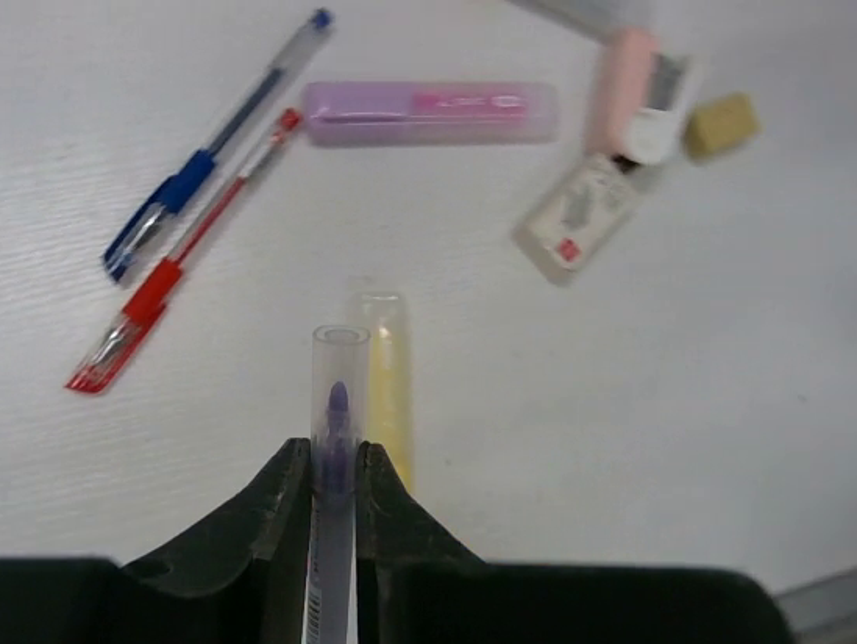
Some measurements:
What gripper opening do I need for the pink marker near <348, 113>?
Maybe 2.4 centimeters.

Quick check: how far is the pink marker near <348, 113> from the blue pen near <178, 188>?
Straight line: 7.8 centimeters.

